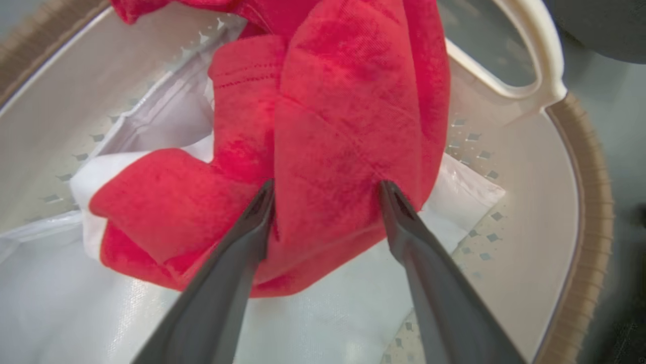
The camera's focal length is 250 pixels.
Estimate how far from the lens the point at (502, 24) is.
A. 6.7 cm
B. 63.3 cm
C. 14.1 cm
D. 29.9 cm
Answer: D
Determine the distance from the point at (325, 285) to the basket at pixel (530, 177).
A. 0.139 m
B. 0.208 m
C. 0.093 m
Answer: A
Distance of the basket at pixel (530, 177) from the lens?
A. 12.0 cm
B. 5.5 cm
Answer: A
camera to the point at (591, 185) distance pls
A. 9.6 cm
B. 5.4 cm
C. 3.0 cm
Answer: A
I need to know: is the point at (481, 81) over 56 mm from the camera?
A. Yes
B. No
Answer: A
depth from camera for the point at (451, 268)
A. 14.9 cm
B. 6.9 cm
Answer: B
